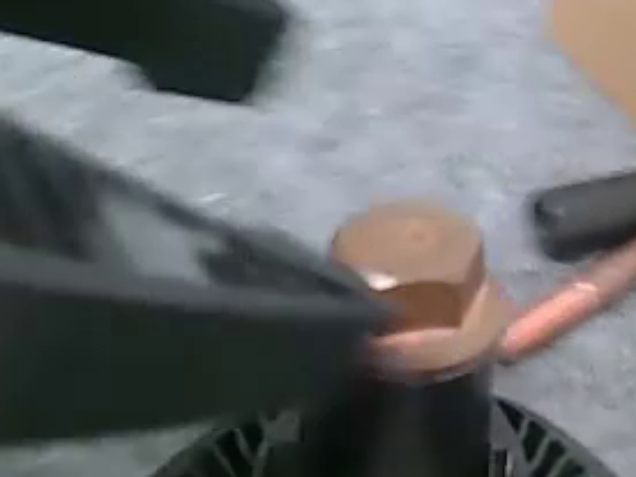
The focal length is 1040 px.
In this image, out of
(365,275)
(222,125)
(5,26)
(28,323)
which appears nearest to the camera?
(28,323)

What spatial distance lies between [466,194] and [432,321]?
193 millimetres

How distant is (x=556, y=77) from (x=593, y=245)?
6.8 cm

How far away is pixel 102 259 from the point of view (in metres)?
0.076

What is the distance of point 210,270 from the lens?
8.3 centimetres

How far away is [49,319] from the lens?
0.231ft

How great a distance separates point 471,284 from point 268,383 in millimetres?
21

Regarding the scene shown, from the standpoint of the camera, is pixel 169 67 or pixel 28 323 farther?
pixel 169 67

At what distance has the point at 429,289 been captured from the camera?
92mm

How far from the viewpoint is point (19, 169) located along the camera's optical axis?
7.8cm

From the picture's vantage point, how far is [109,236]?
0.078 metres

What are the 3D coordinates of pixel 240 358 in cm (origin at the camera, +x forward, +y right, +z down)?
(8.1, -0.6, 0.9)

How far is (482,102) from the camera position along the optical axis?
0.991 ft

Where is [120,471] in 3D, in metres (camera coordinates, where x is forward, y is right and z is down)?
(0.236, -0.042, 0.051)

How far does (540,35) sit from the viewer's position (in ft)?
1.049

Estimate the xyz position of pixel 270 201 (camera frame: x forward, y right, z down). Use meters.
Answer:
(0.276, -0.012, -0.010)

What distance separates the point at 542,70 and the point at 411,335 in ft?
0.767

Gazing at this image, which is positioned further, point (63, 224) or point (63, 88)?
point (63, 88)

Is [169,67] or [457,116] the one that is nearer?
[169,67]

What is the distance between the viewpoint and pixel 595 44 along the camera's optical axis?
30.2 centimetres

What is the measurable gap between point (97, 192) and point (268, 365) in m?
0.019

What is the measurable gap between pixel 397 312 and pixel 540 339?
0.172 m

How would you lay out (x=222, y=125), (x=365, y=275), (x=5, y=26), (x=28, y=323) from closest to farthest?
(x=28, y=323) < (x=365, y=275) < (x=5, y=26) < (x=222, y=125)
